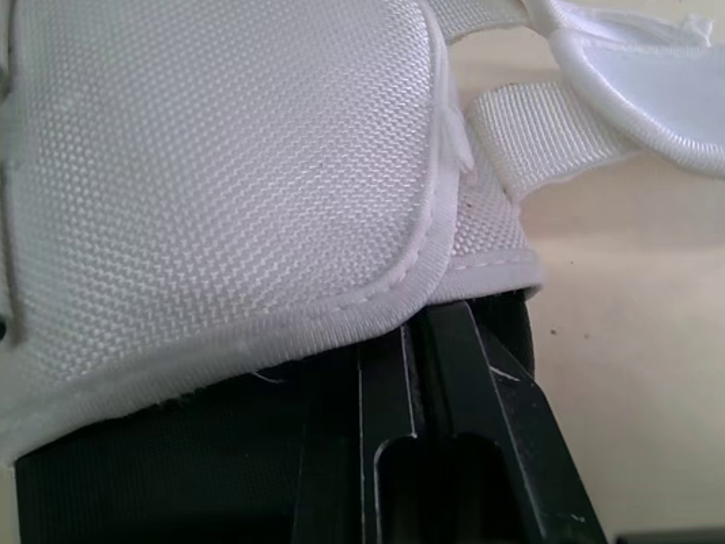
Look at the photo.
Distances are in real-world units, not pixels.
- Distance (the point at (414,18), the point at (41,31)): 0.06 m.
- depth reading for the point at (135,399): 0.07 m.
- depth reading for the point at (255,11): 0.09 m.
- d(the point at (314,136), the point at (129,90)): 0.03 m.
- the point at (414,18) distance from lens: 0.09 m.
